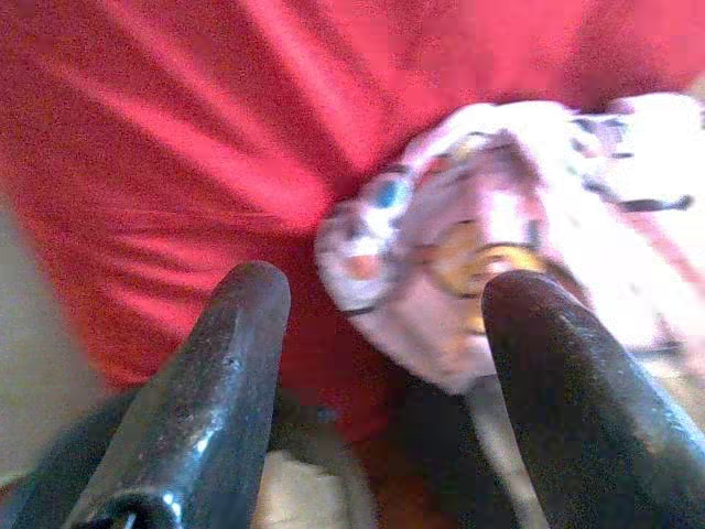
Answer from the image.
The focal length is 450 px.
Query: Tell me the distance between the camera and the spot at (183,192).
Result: About 28.6 cm.
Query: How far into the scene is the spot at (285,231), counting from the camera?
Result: About 36.3 cm.
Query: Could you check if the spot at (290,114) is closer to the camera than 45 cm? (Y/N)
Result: Y.
